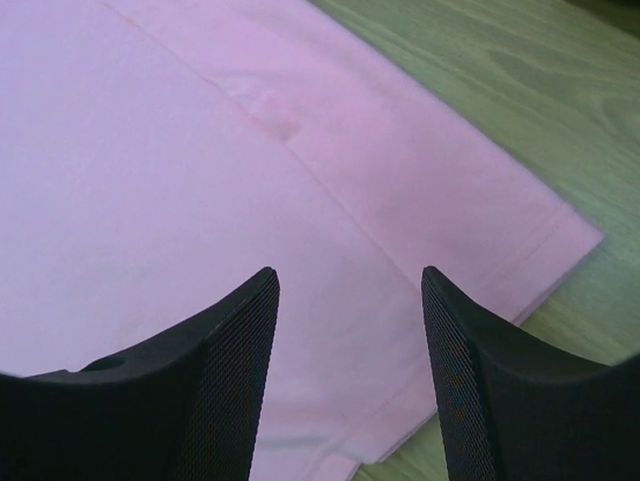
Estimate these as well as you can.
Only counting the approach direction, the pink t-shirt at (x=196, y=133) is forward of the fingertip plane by one hundred thirty-four millimetres.
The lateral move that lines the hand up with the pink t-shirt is ninety-five millimetres left.
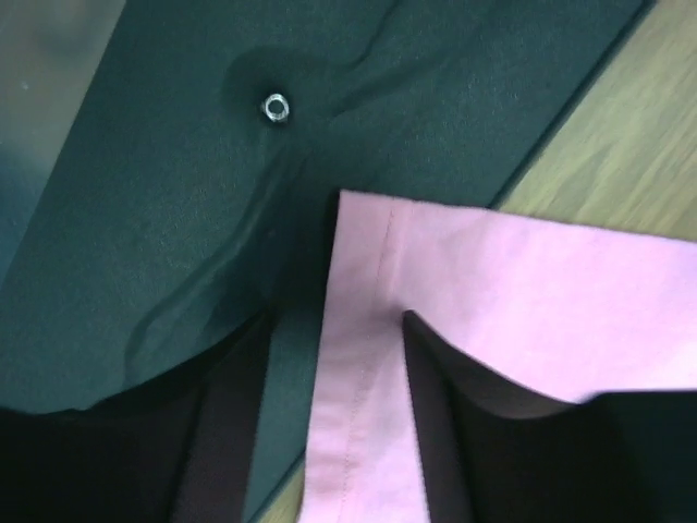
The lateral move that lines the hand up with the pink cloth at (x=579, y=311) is eighty-seven millimetres right.
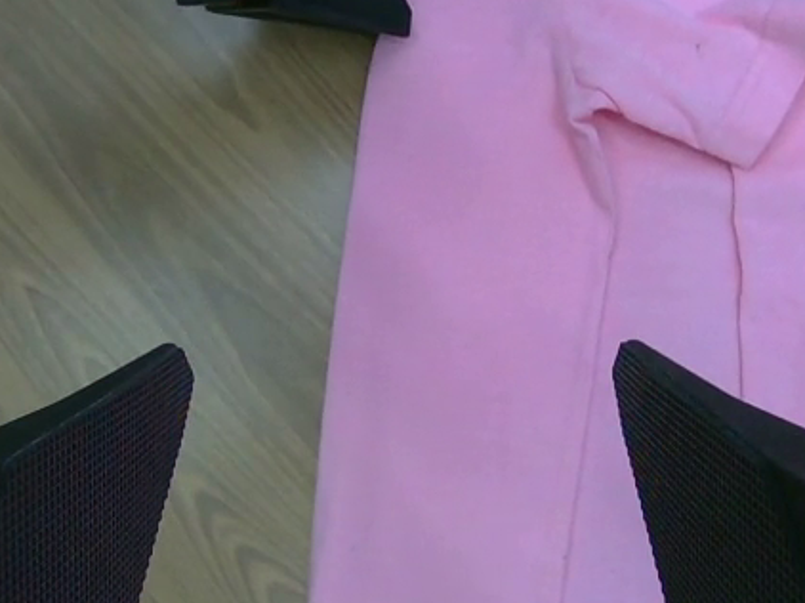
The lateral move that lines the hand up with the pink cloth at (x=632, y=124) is one hundred one millimetres right.
